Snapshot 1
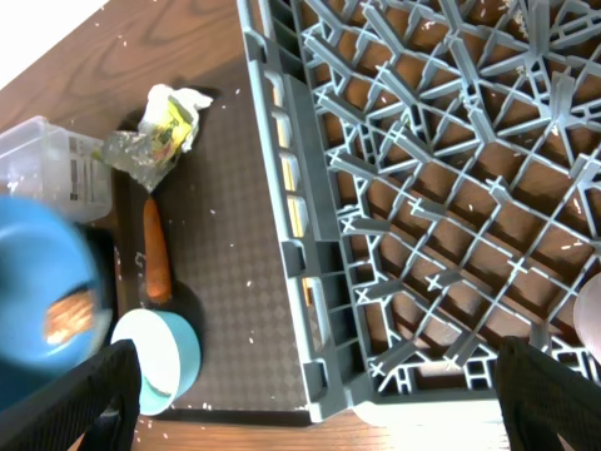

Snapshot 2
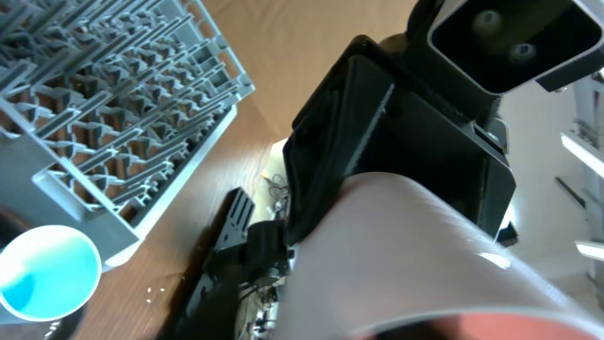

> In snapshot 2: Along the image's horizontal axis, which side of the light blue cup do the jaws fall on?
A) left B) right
B
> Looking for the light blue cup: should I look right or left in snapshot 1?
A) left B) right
A
